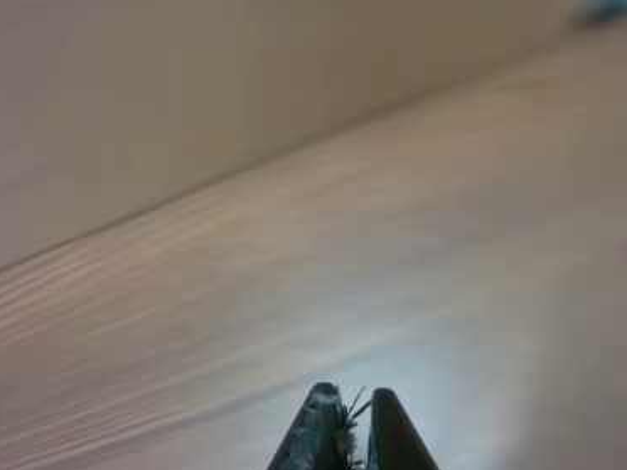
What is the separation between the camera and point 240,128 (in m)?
0.403

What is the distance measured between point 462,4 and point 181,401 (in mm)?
333

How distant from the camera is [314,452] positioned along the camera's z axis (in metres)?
0.070

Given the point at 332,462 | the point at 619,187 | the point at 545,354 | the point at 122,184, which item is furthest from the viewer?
the point at 122,184

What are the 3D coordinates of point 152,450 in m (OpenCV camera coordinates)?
(-0.107, 0.145, 0.385)

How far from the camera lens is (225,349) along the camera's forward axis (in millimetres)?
397

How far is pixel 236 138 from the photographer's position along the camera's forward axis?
414 millimetres

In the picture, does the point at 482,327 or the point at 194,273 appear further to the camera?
the point at 194,273

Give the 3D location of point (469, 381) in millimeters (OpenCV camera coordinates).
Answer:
(101, 94, 346)

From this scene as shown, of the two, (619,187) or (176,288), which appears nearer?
(619,187)

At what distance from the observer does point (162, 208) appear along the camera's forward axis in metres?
0.454

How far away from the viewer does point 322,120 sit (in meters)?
0.422

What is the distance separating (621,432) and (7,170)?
0.420m

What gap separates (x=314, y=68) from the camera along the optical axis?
37.0 centimetres

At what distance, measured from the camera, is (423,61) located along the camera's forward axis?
39.5 centimetres

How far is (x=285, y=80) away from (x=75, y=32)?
0.429ft

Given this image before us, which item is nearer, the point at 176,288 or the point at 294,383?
the point at 294,383

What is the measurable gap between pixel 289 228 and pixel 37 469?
9.46 inches

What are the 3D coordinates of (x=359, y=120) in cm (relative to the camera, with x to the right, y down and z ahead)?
(3.8, -9.2, 43.4)

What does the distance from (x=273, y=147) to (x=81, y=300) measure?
0.622 ft

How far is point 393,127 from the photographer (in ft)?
1.399

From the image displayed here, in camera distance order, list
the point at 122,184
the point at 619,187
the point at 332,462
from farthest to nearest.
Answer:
the point at 122,184, the point at 619,187, the point at 332,462

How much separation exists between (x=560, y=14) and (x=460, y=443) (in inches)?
12.45
